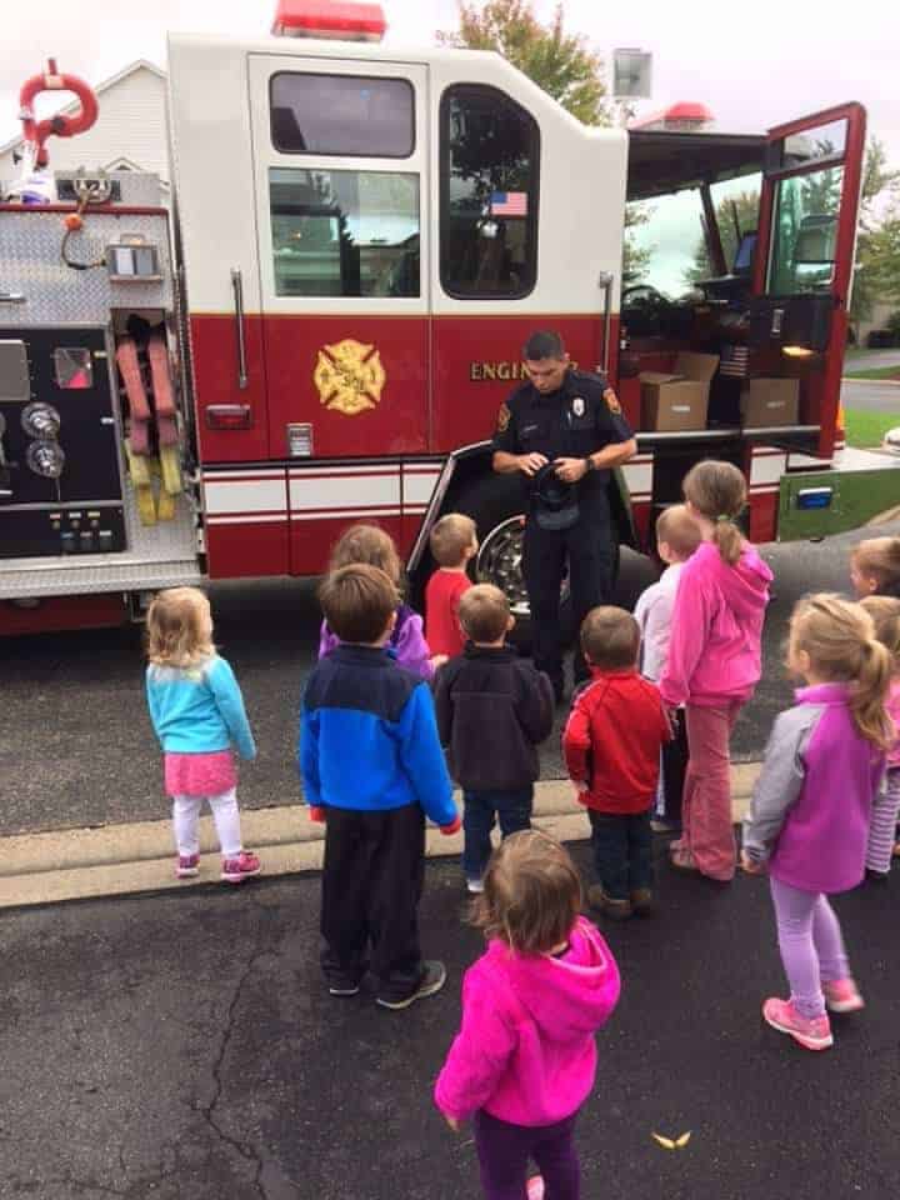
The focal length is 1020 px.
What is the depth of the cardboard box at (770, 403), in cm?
607.4
